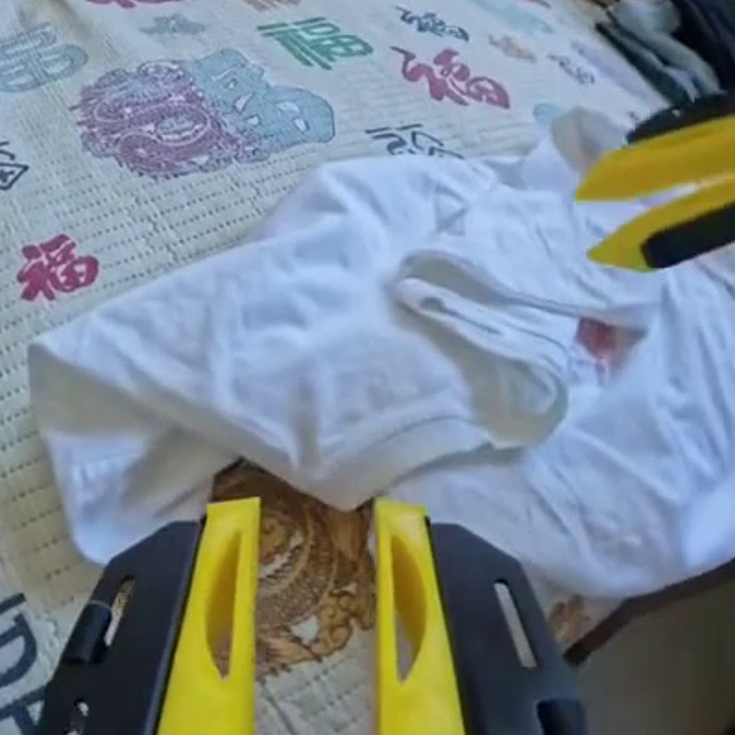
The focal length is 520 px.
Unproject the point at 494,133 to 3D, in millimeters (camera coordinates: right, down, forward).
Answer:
(131, -245, 517)

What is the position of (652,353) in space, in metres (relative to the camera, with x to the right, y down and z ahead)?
(0.237, -0.021, 0.405)

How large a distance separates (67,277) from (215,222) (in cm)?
10.8

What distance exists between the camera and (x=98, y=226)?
1.072ft

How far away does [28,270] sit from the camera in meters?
0.29

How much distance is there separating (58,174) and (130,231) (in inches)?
3.56

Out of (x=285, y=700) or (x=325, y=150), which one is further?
(x=325, y=150)

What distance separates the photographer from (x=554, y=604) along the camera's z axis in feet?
0.93

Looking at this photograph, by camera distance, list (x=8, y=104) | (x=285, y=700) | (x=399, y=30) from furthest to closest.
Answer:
(x=399, y=30), (x=8, y=104), (x=285, y=700)

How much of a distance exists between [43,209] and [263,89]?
236 mm

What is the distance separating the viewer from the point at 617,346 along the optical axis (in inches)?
15.57

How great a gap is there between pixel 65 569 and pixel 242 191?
286 millimetres

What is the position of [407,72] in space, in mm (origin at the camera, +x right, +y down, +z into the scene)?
(48, -328, 542)

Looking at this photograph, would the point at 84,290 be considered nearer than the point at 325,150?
Yes

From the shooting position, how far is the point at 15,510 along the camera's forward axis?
219 millimetres

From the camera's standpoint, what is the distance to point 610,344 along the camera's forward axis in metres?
0.39

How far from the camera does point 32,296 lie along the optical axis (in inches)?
11.20

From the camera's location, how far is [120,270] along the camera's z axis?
1.025 feet

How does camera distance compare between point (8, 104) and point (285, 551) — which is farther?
point (8, 104)

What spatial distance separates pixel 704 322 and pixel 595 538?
0.30 meters

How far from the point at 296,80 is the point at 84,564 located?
18.33 inches

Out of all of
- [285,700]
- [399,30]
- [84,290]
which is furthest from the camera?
[399,30]

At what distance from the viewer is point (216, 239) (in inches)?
13.66
